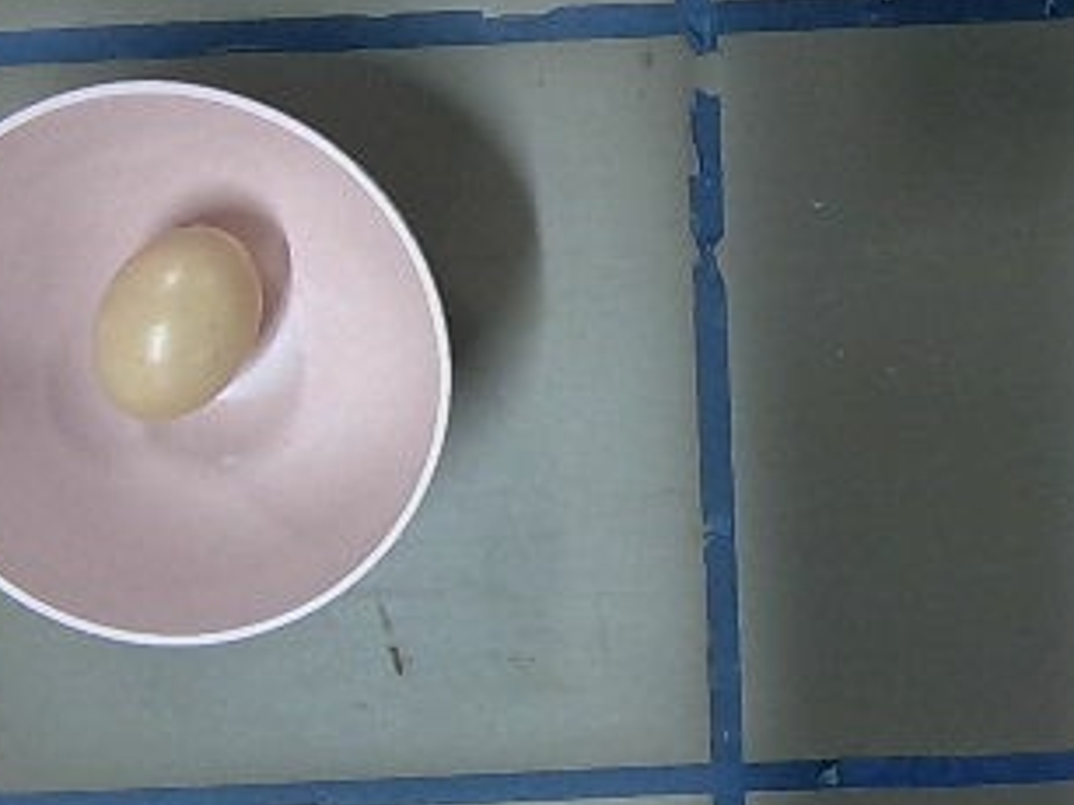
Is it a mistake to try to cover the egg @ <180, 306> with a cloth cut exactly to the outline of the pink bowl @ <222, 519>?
no
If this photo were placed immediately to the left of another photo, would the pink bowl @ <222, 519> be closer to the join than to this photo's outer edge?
no
